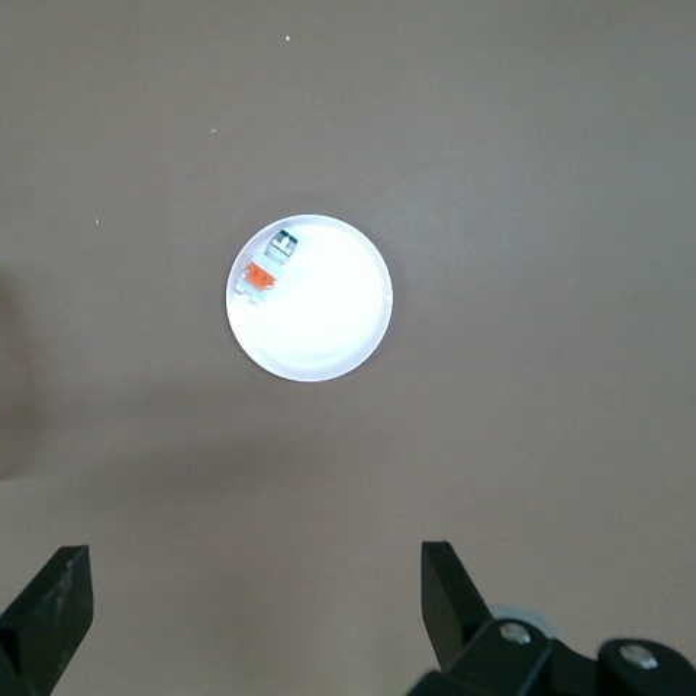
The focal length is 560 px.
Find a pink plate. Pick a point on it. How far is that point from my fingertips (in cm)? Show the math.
Where the fingertips would meet: pixel (256, 554), depth ≈ 16.4 cm
Pink plate: pixel (326, 311), depth ≈ 63.7 cm
Ahead = object depth - fingertip depth = 63.7 - 16.4 = 47.3 cm
Right of the fingertips ≈ 4.9 cm
Down from the fingertips ≈ -10.4 cm
Straight-line distance = √(ahead² + right² + down²) = √(47.3² + 4.9² + (-10.4)²) = 48.7 cm
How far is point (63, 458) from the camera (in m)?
0.67
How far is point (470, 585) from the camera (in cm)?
12.3
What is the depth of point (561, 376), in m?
0.64
